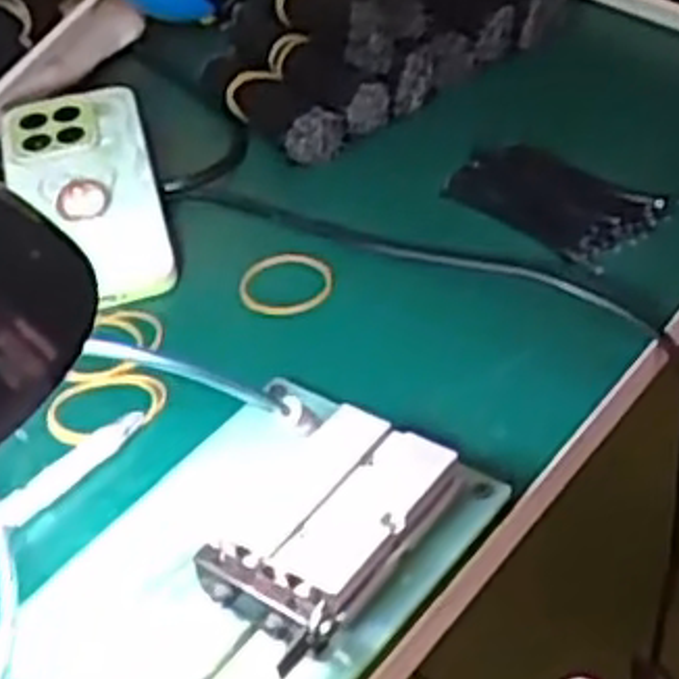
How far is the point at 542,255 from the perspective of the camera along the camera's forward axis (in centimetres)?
58.5

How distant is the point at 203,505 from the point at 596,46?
499 mm

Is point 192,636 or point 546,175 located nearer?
point 192,636

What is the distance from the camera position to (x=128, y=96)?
2.273 ft

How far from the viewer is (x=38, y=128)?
0.671m

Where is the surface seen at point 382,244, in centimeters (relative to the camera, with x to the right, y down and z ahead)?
(2.1, -4.6, 61.0)

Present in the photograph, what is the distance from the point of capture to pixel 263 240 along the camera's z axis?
0.628 m

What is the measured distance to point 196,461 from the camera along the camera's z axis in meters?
0.498

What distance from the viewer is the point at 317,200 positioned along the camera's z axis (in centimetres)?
65.2

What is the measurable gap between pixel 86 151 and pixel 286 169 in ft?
0.343

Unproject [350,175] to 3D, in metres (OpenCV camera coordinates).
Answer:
(0.006, -0.087, 0.666)

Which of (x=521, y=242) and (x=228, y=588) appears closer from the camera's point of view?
(x=228, y=588)

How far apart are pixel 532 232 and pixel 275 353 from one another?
0.468 ft

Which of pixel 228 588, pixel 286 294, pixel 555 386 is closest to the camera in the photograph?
pixel 228 588

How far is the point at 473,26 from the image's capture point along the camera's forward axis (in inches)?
28.12

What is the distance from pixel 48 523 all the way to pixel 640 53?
0.503m

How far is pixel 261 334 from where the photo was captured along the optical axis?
0.574m

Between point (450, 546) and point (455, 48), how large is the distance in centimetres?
35.0

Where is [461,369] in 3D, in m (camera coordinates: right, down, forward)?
(0.052, 0.013, 0.535)

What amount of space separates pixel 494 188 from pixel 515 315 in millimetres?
109

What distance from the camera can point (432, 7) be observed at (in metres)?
0.709

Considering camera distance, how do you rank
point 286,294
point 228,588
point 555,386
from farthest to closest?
point 286,294 → point 555,386 → point 228,588
